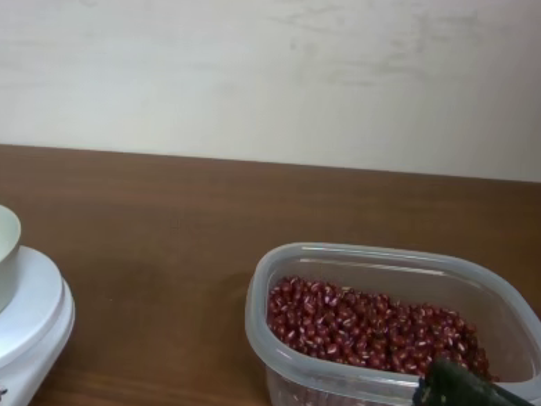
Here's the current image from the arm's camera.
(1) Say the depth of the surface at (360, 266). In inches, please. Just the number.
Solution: 12
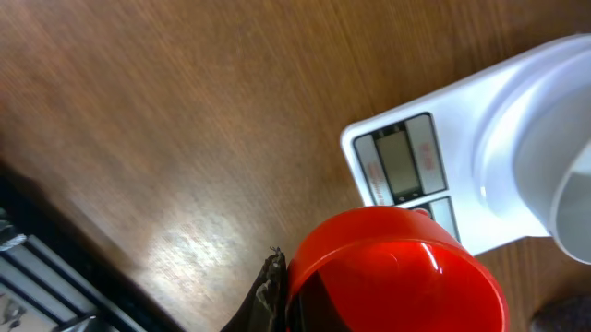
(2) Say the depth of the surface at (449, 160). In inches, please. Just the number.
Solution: 9
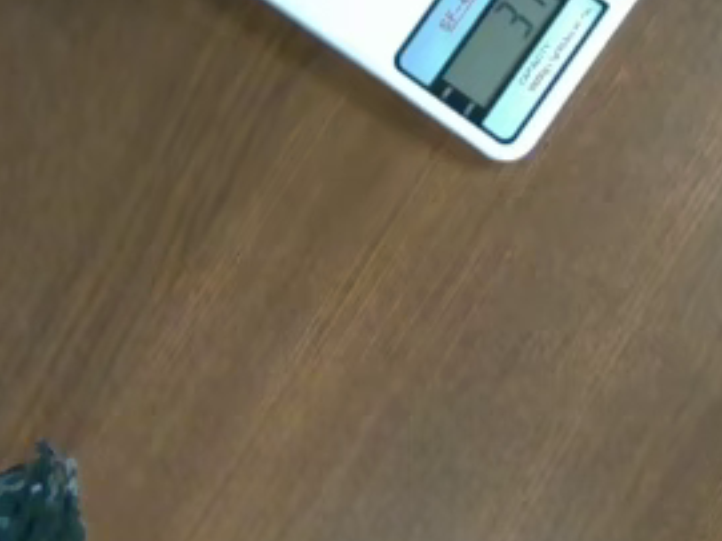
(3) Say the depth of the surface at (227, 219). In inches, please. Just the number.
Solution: 14
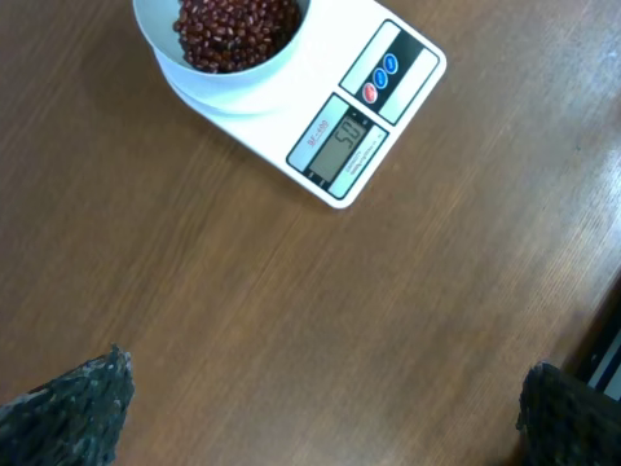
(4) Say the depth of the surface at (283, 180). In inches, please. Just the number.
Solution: 14
